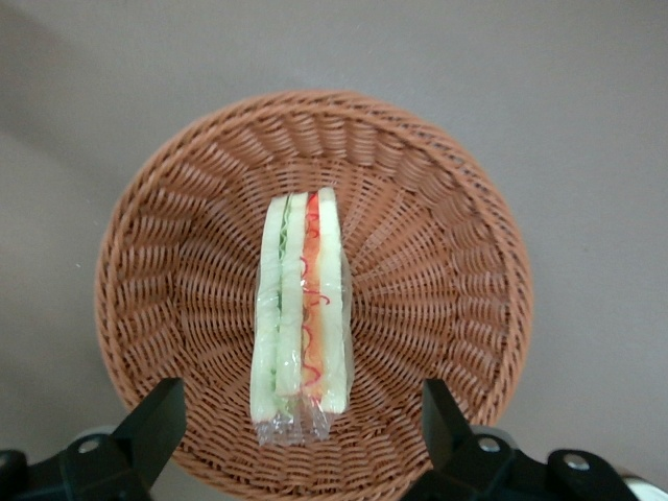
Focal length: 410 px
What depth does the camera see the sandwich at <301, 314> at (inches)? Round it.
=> around 9in
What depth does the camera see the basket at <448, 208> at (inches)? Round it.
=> around 11in
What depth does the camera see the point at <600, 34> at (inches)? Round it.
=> around 12in
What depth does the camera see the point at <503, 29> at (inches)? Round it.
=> around 12in
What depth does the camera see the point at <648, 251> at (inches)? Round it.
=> around 12in
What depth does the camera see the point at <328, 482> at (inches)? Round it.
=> around 12in
